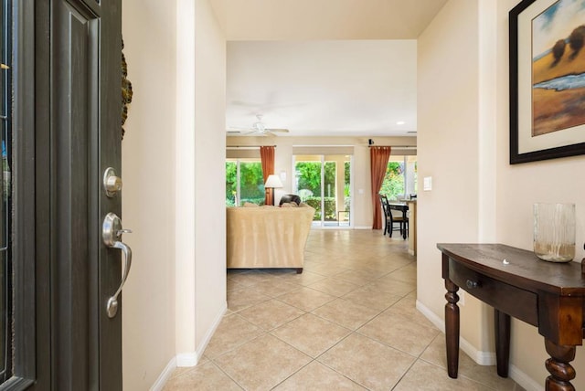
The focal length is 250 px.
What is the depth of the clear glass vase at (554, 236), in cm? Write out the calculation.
Edge pixels: (554, 203), (554, 262)
Physical size ≈ 24.6 cm
Apparent size = 262 - 203 = 59 px
Distance from the camera = focal length · physical size / apparent size = 250 · 24.6 / 59 = 104.2 cm
